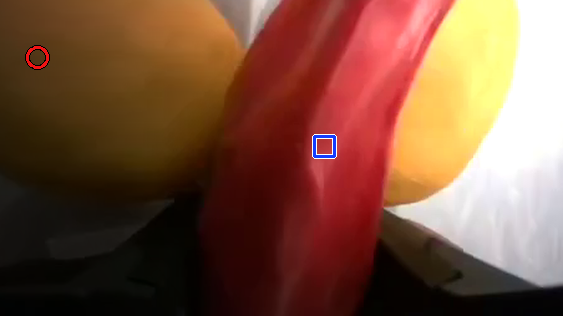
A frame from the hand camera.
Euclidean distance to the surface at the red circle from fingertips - 0.067 metres
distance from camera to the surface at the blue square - 0.065 metres
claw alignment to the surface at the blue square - Right 0.005 metres and up 0.031 metres
